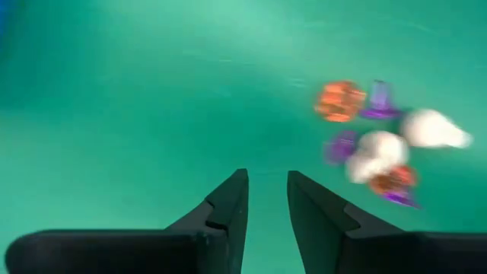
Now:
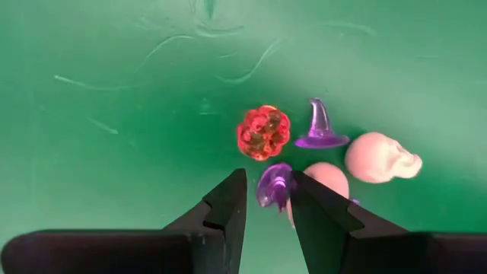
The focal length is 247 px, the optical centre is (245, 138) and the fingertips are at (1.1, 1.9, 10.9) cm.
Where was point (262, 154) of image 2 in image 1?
[335, 117]
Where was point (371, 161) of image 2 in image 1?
[424, 130]
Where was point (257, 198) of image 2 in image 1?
[326, 156]
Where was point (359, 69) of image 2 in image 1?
[416, 58]
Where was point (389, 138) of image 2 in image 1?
[439, 114]
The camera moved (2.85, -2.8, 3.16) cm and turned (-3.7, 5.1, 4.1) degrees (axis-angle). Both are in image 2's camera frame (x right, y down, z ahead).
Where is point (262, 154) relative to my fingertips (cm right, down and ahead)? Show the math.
Same point in image 1: (335, 117)
Lens distortion: small
Corrected for the turn = (335, 117) rotated by (3.7, -5.1, -4.1) degrees = (309, 96)
Disparity in y = 96 - 154 = -58 px
Pixels from centre = 96 - 138 = -42 px
Depth = (focal length * move down - pixels from centre * move ahead) / disparity = (247 * (-2.8) - (-42) * 3.16) / (-58) = (-691.6 - (-132.72)) / (-58) = -558.88 / (-58) = 9.6 cm
Right of the camera = (x - centre x) * depth / focal length = (262 - 245) * 9.6 / 247 = 0.7 cm
Down from the camera = (y - centre y) * depth / focal length = (154 - 138) * 9.6 / 247 = 0.6 cm
Offset = (right, down, depth) - fingertips = (0.7, 0.6, 9.6) - (1.1, 1.9, 10.9) = (-0.4, -1.3, -1.3) cm
Is that point where the fingertips would close? maybe
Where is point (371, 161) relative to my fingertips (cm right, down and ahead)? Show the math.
Same point in image 1: (424, 130)
Lens distortion: small
Corrected for the turn = (424, 130) rotated by (3.7, -5.1, -4.1) degrees = (392, 104)
Disparity in y = 104 - 161 = -57 px
Pixels from centre = 104 - 138 = -34 px
Depth = (focal length * move down - pixels from centre * move ahead) / disparity = (247 * (-2.8) - (-34) * 3.16) / (-57) = (-691.6 - (-107.44)) / (-57) = -584.16 / (-57) = 10.2 cm
Right of the camera = (x - centre x) * depth / focal length = (371 - 245) * 10.2 / 247 = 5.2 cm
Down from the camera = (y - centre y) * depth / focal length = (161 - 138) * 10.2 / 247 = 0.9 cm
Offset = (right, down, depth) - fingertips = (5.2, 0.9, 10.2) - (1.1, 1.9, 10.9) = (4.1, -1.0, -0.7) cm
Is that point where the fingertips would close? maybe
